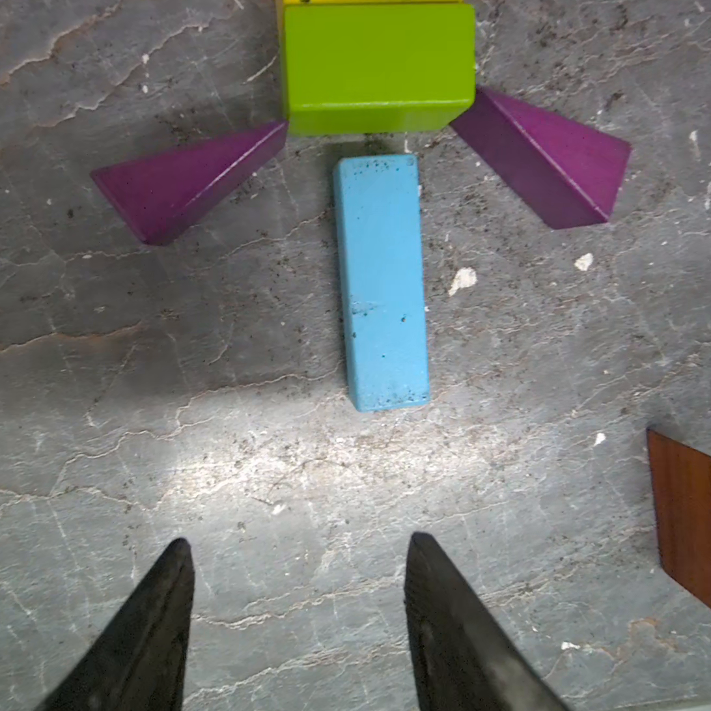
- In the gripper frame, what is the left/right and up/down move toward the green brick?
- Roughly 25 millimeters right and 94 millimeters up.
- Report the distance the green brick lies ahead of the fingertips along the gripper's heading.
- About 94 millimeters, forward only.
